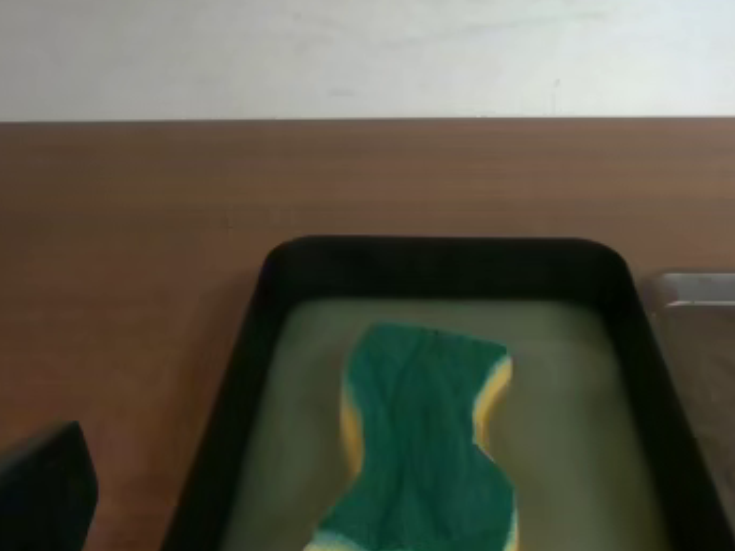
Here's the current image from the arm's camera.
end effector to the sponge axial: 91 mm
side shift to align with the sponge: left by 7 mm
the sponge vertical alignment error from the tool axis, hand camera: down by 131 mm
